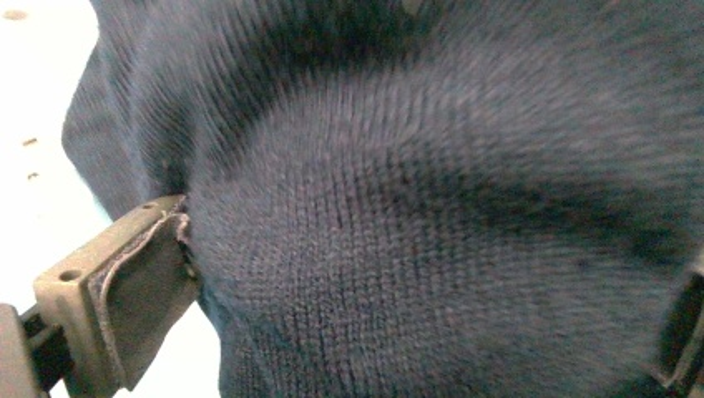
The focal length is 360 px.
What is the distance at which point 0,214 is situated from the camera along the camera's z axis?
0.467 ft

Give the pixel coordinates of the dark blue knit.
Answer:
(432, 206)

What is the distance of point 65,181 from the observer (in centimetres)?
14.5

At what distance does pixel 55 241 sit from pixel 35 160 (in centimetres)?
3.7

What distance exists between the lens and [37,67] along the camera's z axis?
0.512 ft

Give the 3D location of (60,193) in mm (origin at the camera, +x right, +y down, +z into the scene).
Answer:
(-117, -2, 144)

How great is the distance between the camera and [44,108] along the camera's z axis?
152 millimetres

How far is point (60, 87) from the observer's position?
153 millimetres

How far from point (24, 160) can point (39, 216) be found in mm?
26

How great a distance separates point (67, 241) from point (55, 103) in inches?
2.48

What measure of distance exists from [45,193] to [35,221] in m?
0.012

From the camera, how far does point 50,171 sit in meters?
0.146

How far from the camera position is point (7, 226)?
14.2cm

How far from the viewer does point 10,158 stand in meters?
0.148

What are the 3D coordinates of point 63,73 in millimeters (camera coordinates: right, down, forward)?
(-125, -55, 155)
